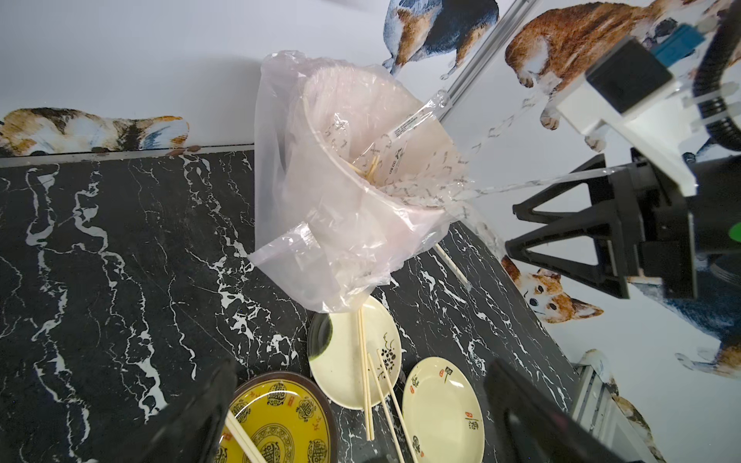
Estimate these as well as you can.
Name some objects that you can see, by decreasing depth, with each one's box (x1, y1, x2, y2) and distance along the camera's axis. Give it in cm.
white plate: [403, 357, 485, 463]; 39.7 cm
white plate: [308, 297, 402, 410]; 37.2 cm
clear plastic bag: [249, 52, 465, 313]; 30.6 cm
yellow plate: [214, 372, 337, 463]; 30.6 cm
clear plastic wrapper: [380, 166, 625, 212]; 24.1 cm

